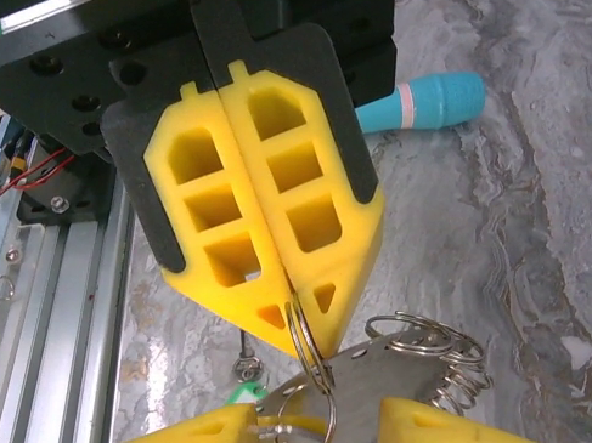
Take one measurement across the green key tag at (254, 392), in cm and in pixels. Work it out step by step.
Actual size ~ 2.1 cm
Edges: (233, 394), (267, 391)
Size in pixels = sqrt((267 - 233)**2 + (394 - 391)**2) = 34 px
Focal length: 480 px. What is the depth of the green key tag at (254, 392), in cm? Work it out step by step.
Distance from the camera = focal length * actual size / size in pixels = 480 * 2.1 / 34 = 29.6 cm
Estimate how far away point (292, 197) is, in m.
0.10
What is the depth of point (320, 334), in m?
0.10
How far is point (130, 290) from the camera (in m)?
0.33
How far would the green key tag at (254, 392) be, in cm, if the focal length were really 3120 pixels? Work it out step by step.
Distance from the camera = focal length * actual size / size in pixels = 3120 * 2.1 / 34 = 192.7 cm
